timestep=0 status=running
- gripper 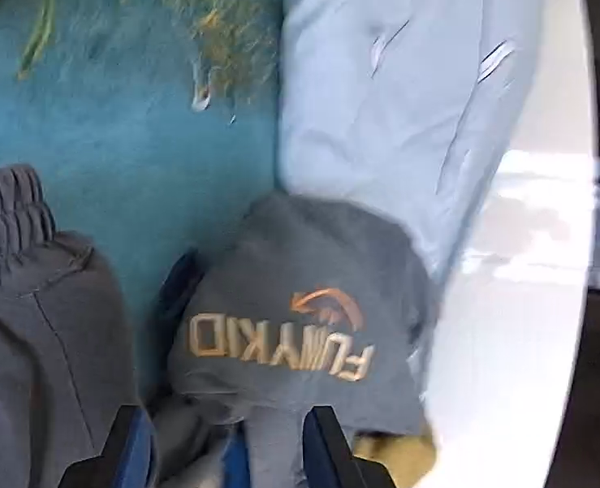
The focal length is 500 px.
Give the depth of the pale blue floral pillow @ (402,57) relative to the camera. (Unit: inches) 25.1 inches
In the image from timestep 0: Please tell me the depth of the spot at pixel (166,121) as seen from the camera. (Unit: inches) 12.9 inches
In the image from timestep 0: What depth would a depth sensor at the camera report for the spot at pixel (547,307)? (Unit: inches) 62.5 inches
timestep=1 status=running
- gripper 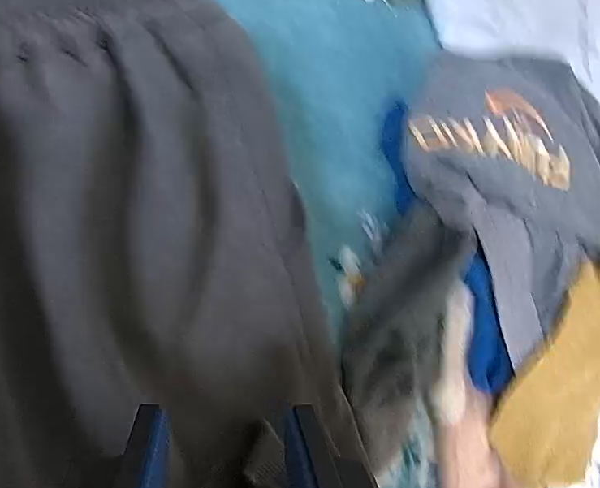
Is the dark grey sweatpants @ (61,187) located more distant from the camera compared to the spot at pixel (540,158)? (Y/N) N
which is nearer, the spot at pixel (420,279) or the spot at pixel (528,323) The spot at pixel (420,279)
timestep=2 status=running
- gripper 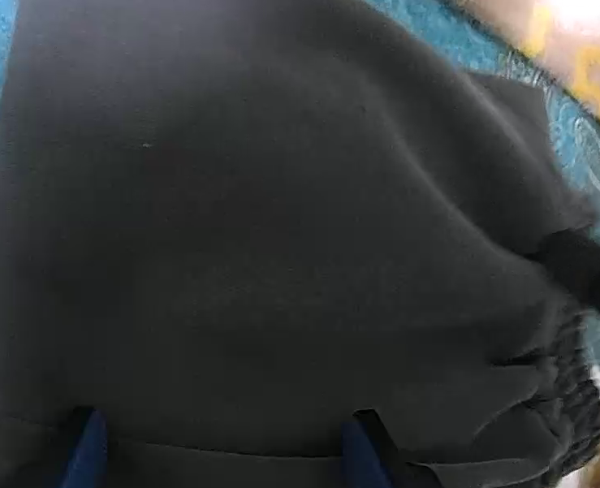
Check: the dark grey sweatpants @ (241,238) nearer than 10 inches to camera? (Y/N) Y
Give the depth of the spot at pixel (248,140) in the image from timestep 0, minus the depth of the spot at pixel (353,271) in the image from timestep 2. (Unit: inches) 12.6 inches
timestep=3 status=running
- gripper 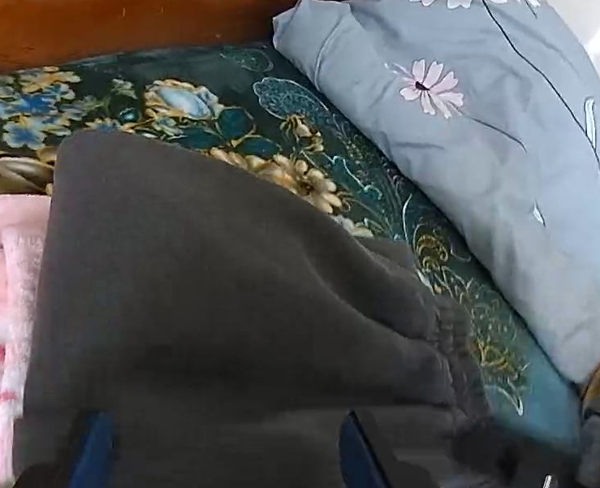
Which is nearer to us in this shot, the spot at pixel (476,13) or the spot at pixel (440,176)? The spot at pixel (440,176)
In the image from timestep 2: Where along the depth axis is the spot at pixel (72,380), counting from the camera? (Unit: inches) 3.8 inches
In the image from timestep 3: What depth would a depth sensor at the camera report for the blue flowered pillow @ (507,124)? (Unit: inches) 26.4 inches
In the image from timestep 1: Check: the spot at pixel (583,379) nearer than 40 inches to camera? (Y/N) Y
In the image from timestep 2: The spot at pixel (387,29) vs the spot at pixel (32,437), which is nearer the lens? The spot at pixel (32,437)
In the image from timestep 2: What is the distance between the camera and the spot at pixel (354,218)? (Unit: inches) 4.6 inches
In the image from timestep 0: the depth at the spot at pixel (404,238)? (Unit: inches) 16.5 inches
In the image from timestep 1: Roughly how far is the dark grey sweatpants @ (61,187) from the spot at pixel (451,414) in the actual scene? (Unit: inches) 13.1 inches
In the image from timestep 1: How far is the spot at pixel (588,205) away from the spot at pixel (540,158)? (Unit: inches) 2.9 inches
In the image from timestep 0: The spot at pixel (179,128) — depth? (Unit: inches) 13.4 inches
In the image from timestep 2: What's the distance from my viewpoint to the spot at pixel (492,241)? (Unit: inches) 5.5 inches
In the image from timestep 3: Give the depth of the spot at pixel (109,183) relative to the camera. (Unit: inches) 6.2 inches
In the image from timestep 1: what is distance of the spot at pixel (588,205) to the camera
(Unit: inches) 15.3 inches
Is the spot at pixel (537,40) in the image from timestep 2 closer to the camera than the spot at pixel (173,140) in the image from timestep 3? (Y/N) Y
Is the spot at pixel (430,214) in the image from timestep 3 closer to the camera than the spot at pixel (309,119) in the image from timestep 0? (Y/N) N
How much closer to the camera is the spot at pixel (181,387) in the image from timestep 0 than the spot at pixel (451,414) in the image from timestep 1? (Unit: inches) 2.8 inches
